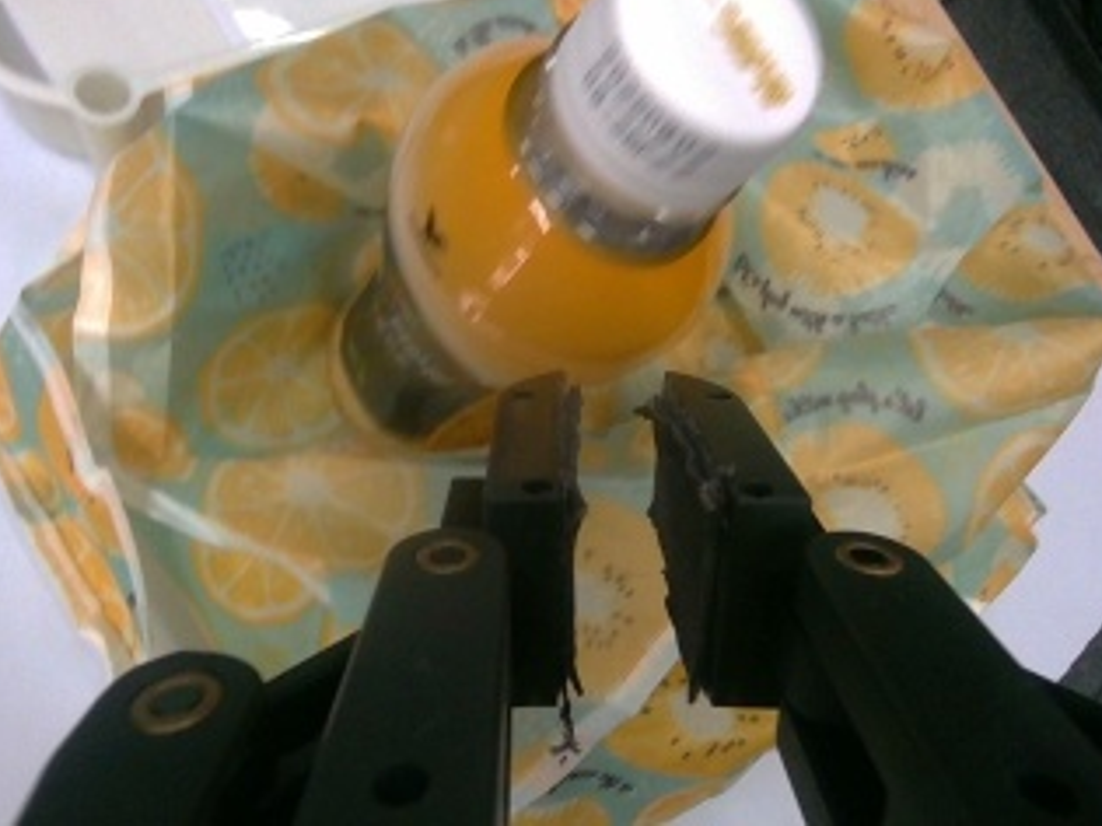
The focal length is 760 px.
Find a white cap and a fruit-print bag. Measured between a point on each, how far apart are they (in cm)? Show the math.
White cap: at (683, 68), depth ≈ 8.6 cm
Fruit-print bag: at (907, 330), depth ≈ 20.6 cm
Offset in the image plane ≈ 8.6 cm
Depth offset = 20.6 − 8.6 = 12.0 cm
Distance = √(offset in the image plane² + depth offset²) = √(8.6² + 12.0²) = 14.8 cm
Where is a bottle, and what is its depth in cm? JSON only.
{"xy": [585, 141], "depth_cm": 9.4}
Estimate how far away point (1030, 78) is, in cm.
136.4
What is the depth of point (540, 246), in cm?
10.9
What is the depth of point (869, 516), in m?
0.19
